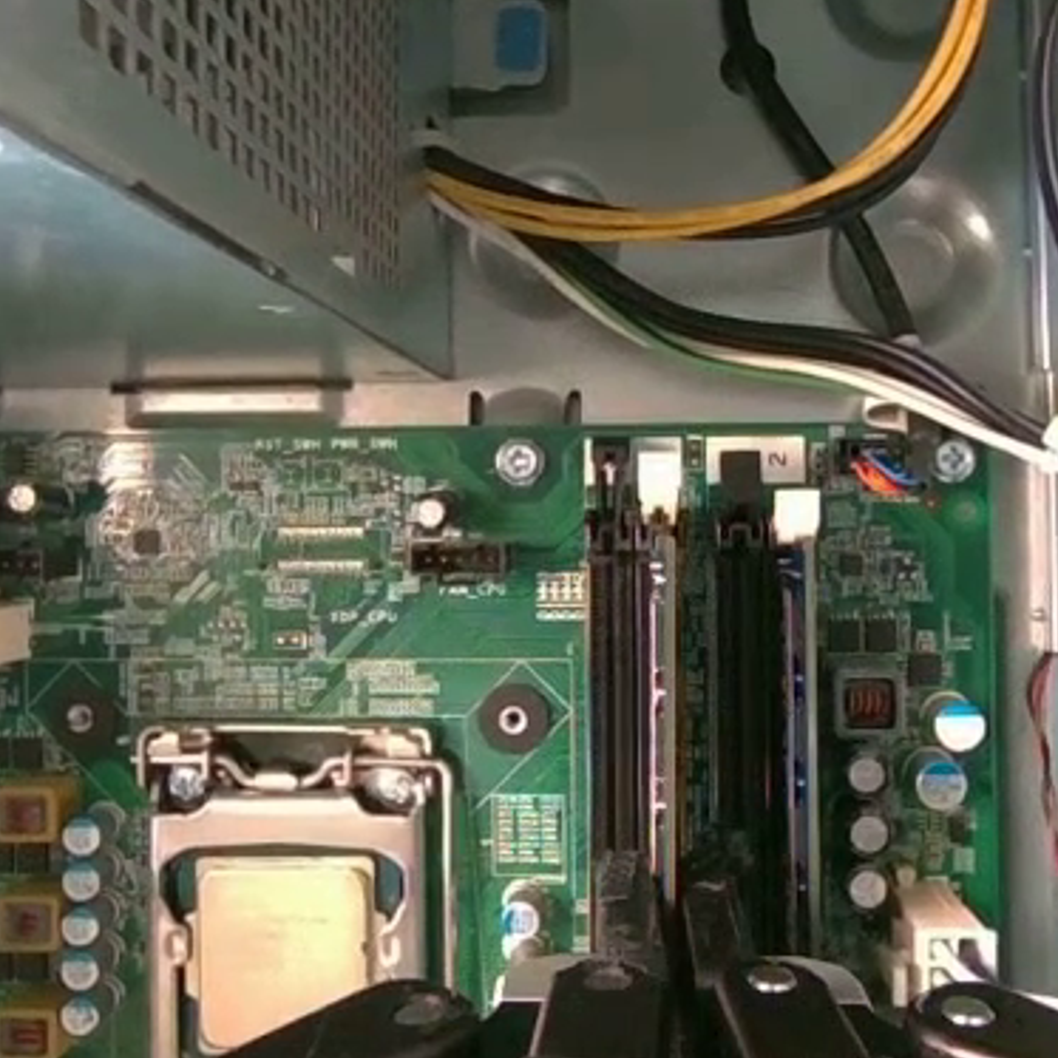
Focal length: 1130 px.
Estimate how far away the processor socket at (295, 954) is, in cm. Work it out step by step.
True span: about 3.0 cm
Endpoints: (191, 954), (370, 954)
Span in the image = 370 - 191 = 179 px
Distance from the camera = focal length * true span / span in the image = 1130 * 3.0 / 179 = 18.9 cm
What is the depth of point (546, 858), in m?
0.188
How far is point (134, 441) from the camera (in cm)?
19.5
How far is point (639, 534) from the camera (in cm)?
17.0
